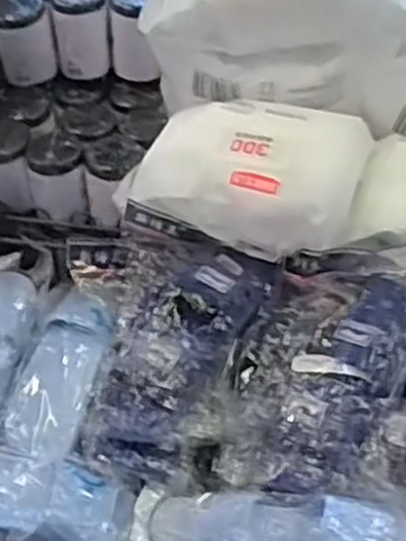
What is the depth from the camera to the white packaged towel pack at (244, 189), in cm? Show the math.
Opposite edges: (117, 189), (356, 189)
Physical size across the view: about 30.8 cm
Size in the image = 356 - 117 = 239 px
Focal length: about 780 px
Depth = focal length * physical size / size in the image = 780 * 30.8 / 239 = 100.5 cm
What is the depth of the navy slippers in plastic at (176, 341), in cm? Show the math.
Opposite edges: (201, 243), (149, 479)
Physical size across the view: about 29.3 cm
Size in the image = sqrt((201 - 149)^2 + (479 - 243)^2) = 242 px
Depth = focal length * physical size / size in the image = 780 * 29.3 / 242 = 94.4 cm
